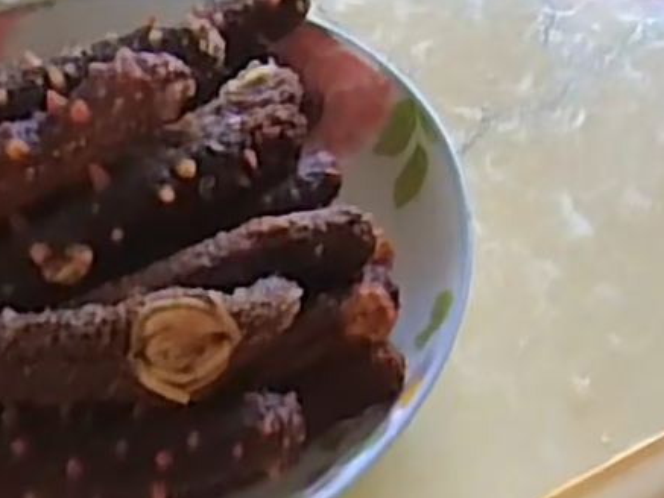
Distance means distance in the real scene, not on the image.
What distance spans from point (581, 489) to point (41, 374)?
140 mm

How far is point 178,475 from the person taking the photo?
0.255 m

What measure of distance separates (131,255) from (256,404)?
0.158ft

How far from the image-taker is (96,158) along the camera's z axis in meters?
0.277

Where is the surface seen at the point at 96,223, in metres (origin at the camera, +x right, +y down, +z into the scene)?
(-0.056, -0.006, 0.274)

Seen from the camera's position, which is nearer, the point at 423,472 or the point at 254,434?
the point at 254,434

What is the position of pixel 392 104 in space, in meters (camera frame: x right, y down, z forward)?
(0.018, -0.043, 0.330)

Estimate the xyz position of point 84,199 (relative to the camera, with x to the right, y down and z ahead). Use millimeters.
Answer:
(-59, -12, 275)

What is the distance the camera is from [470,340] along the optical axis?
1.055ft

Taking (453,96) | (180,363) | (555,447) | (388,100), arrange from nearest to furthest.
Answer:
(180,363)
(555,447)
(388,100)
(453,96)

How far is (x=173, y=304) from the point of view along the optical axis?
0.254 meters

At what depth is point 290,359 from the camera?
280 millimetres

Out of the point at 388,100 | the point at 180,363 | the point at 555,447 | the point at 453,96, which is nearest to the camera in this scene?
the point at 180,363

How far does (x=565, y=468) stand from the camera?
297 mm

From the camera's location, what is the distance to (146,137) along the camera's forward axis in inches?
11.06

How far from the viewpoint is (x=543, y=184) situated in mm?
353

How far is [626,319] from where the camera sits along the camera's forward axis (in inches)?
12.74

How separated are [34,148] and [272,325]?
0.235ft

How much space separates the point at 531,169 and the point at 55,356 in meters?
0.168

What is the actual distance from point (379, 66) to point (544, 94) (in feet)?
0.235

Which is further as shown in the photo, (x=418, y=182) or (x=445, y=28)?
(x=445, y=28)

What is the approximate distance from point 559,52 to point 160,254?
0.179 meters

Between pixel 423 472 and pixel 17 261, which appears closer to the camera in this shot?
pixel 17 261
